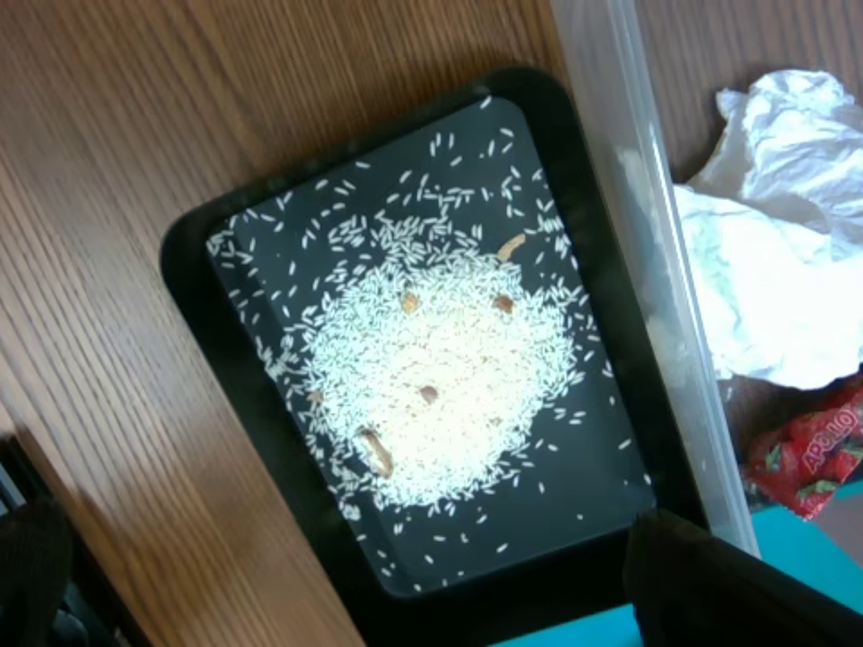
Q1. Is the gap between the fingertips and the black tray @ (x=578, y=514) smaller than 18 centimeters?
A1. no

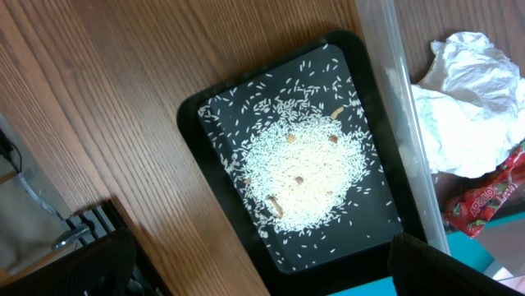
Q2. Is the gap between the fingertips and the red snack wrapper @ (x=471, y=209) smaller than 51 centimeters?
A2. yes

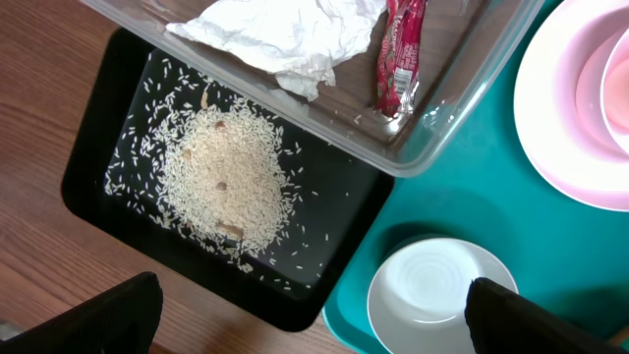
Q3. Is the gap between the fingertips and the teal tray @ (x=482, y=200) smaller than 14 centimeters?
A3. no

